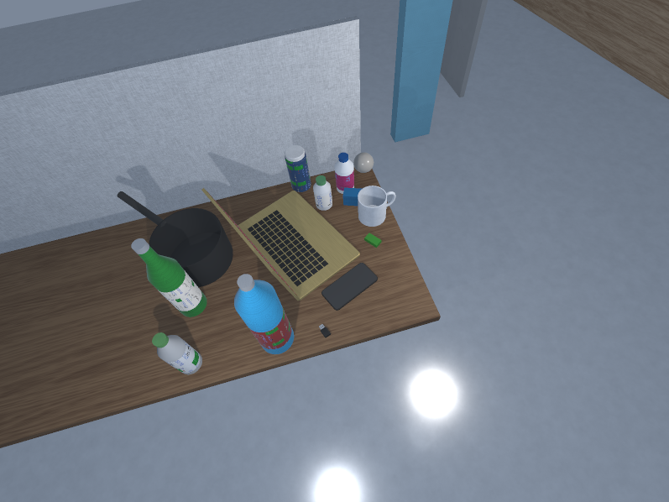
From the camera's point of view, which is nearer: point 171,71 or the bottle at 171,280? the bottle at 171,280
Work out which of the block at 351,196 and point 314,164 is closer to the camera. the block at 351,196
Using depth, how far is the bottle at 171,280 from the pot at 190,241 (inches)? about 12.2 inches
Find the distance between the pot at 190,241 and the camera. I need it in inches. about 45.5 inches
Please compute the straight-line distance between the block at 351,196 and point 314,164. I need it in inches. about 12.8 inches
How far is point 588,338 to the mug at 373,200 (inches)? about 56.0 inches
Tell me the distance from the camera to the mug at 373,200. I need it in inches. about 45.8 inches
